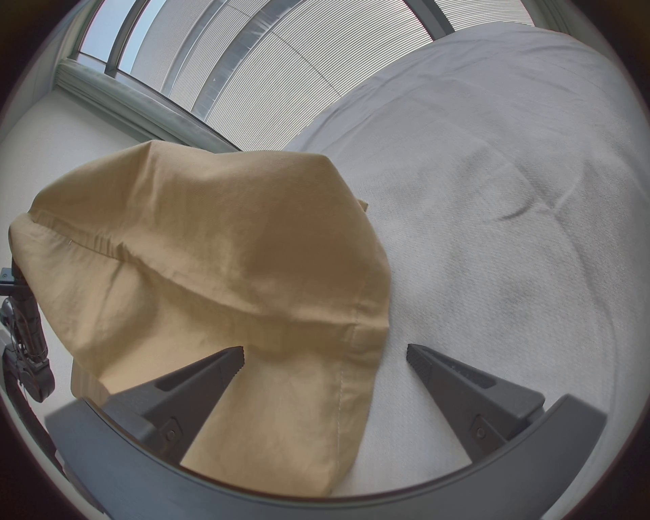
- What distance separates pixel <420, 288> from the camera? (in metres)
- 0.093 m
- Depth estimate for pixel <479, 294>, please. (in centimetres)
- 6.9 cm
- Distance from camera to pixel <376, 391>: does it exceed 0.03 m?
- yes
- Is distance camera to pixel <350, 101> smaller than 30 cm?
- no
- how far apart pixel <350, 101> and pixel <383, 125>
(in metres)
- 0.378 m
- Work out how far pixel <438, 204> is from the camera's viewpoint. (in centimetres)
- 10.5 cm
